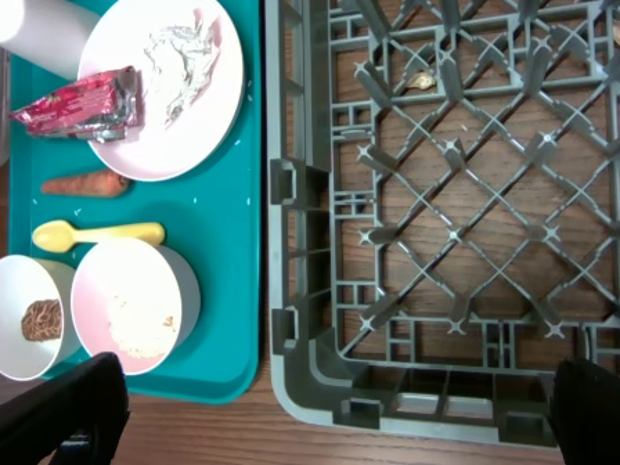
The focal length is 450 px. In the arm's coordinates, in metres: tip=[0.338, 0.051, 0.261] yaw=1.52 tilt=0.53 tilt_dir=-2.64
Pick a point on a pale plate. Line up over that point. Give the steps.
Pale plate: pixel (162, 151)
Spot straight below the gripper: (440, 265)
Offset right in the image: about -0.254 m
Offset up in the image: about 0.098 m
Image right, in the arm's axes = (cos(yaw), sin(yaw)) = (cos(1.52), sin(1.52)) = (0.051, 0.999)
Image up, in the arm's axes = (-sin(yaw), cos(yaw)) = (-0.999, 0.051)
Move = offset right * image right + offset up * image up = -0.254 * (0.051, 0.999) + 0.098 * (-0.999, 0.051) = (-0.111, -0.249) m
Target = tip + move = (0.338, 0.051) + (-0.111, -0.249) = (0.227, -0.198) m
Distance to move = sqrt((-0.111)^2 + (-0.249)^2) = 0.273 m
Already lined up (within 0.02 m)? 0.273 >= 0.02, so no
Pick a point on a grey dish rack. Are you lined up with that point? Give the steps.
Grey dish rack: pixel (475, 22)
Spot straight below the gripper: (440, 265)
Offset right in the image: about 0.026 m
Offset up in the image: about 0.181 m
Image right, in the arm's axes = (cos(yaw), sin(yaw)) = (cos(1.52), sin(1.52)) = (0.051, 0.999)
Image up, in the arm's axes = (-sin(yaw), cos(yaw)) = (-0.999, 0.051)
Move = offset right * image right + offset up * image up = 0.026 * (0.051, 0.999) + 0.181 * (-0.999, 0.051) = (-0.179, 0.035) m
Target = tip + move = (0.338, 0.051) + (-0.179, 0.035) = (0.159, 0.086) m
Distance to move = sqrt((-0.179)^2 + 0.035^2) = 0.182 m
Lined up (within 0.02 m)? 0.182 >= 0.02, so no
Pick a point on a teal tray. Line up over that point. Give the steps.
Teal tray: pixel (205, 204)
Spot straight below the gripper: (440, 265)
Offset right in the image: about -0.214 m
Offset up in the image: about 0.048 m
Image right, in the arm's axes = (cos(yaw), sin(yaw)) = (cos(1.52), sin(1.52)) = (0.051, 0.999)
Image up, in the arm's axes = (-sin(yaw), cos(yaw)) = (-0.999, 0.051)
Move = offset right * image right + offset up * image up = -0.214 * (0.051, 0.999) + 0.048 * (-0.999, 0.051) = (-0.059, -0.211) m
Target = tip + move = (0.338, 0.051) + (-0.059, -0.211) = (0.279, -0.160) m
Distance to move = sqrt((-0.059)^2 + (-0.211)^2) = 0.219 m
Already lined up (within 0.02 m)? 0.219 >= 0.02, so no
